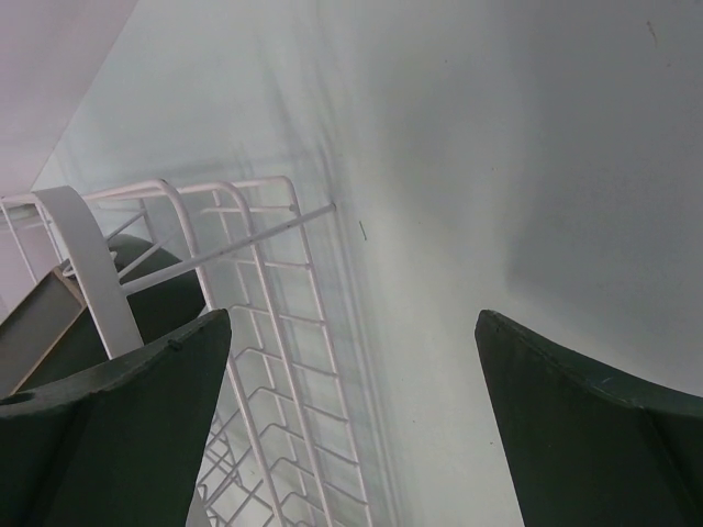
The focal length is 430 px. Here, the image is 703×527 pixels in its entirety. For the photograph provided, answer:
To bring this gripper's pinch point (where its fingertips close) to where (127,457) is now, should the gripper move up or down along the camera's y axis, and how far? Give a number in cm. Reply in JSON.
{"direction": "down", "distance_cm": 2.2}

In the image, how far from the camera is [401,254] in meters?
0.194

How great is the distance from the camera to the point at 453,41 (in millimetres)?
147

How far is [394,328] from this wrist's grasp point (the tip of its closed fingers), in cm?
6.7

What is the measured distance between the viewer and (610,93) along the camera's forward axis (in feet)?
0.399

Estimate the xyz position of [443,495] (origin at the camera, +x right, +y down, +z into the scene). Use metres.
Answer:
(0.041, 0.128, 0.233)

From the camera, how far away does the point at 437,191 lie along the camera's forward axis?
170 millimetres

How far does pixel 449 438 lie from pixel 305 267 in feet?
0.378

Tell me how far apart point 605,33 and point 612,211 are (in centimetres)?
4.9

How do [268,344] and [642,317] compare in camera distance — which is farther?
[268,344]

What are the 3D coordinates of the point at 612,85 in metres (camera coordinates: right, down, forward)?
(0.068, -0.049, 0.121)

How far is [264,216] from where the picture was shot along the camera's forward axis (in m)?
0.254

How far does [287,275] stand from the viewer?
0.262 meters

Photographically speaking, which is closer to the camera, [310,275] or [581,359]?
[581,359]

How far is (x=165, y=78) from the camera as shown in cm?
28.2

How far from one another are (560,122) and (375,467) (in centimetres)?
22.6

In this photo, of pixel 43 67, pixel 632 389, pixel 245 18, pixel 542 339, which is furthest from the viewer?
pixel 43 67

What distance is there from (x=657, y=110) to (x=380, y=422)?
199 millimetres

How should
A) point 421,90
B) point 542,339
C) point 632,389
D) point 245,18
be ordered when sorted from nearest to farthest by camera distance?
point 632,389
point 542,339
point 421,90
point 245,18

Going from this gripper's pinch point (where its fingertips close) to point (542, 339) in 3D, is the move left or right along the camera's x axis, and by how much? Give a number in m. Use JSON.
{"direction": "right", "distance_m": 0.047}

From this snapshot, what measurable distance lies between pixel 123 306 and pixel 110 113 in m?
0.293

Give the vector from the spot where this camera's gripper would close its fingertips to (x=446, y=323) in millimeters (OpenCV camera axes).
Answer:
(36, 10, 39)

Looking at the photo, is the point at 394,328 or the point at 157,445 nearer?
the point at 157,445

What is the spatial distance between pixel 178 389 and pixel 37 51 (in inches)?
11.80

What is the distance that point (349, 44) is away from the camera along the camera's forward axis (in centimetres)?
17.6

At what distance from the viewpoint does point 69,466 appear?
2.59 inches

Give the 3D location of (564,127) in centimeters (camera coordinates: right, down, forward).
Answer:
(6.0, -4.1, 13.2)
